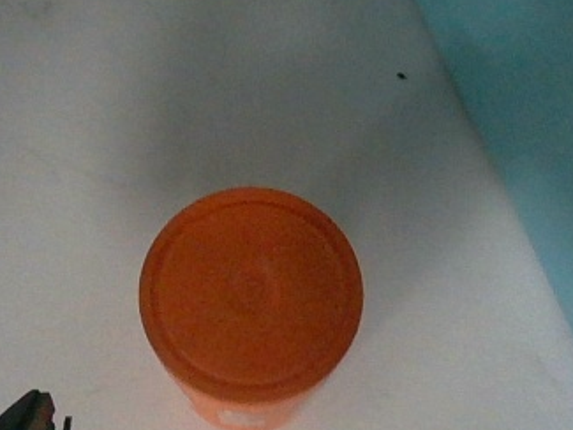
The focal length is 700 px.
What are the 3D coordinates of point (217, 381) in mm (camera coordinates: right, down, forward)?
(-13, 32, 132)

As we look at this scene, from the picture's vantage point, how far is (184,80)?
0.251 m

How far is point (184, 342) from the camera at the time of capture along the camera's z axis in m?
0.134

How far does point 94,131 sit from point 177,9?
0.058 metres

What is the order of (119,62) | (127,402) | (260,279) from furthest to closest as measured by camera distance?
(119,62)
(127,402)
(260,279)

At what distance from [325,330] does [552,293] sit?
11.9cm

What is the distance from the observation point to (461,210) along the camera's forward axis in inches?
9.58

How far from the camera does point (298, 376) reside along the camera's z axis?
0.437 ft

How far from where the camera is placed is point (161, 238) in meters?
0.143

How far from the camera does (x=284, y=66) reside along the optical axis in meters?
0.257

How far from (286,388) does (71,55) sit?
0.549 ft

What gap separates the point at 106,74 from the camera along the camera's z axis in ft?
0.815

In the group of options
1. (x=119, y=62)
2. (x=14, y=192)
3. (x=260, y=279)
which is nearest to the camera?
(x=260, y=279)

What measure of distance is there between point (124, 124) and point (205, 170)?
3.3 centimetres

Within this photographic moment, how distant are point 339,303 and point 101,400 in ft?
0.337

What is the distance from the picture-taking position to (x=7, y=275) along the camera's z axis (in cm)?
21.8

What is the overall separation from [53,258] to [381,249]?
107mm

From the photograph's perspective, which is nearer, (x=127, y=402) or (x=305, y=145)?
(x=127, y=402)

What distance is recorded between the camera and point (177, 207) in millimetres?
231

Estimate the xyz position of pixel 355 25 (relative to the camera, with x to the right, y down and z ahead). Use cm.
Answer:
(2.5, -7.0, 26.5)

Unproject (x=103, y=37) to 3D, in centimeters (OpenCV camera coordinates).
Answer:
(-6.7, -6.4, 25.4)

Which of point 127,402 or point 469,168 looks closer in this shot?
point 127,402

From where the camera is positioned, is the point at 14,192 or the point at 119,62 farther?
the point at 119,62
